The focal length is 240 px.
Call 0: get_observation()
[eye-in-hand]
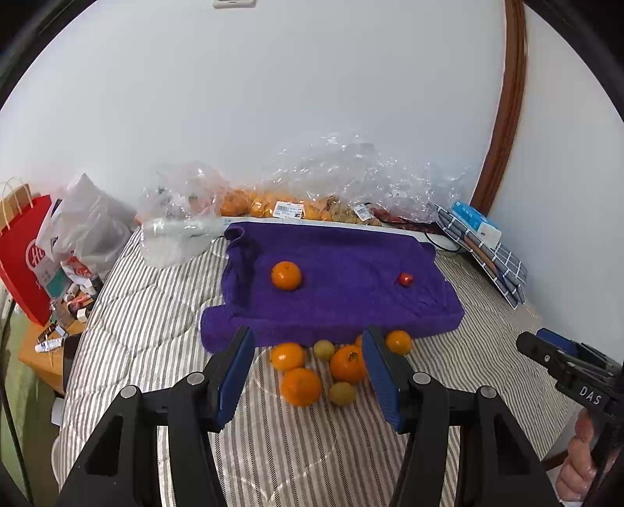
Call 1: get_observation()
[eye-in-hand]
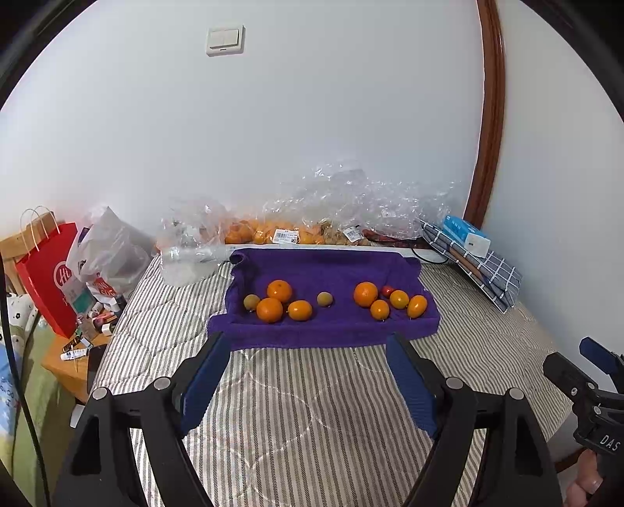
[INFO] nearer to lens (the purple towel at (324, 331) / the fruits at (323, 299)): The purple towel
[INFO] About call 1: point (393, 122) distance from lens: 52.2 centimetres
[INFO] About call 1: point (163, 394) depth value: 6.4 centimetres
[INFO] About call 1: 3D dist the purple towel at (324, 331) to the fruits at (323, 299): 8.0 centimetres
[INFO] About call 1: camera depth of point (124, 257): 47.6 centimetres
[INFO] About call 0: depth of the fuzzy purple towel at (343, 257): 40.7 centimetres
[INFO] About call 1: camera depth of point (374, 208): 59.2 centimetres
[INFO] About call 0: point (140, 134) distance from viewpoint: 37.4 centimetres
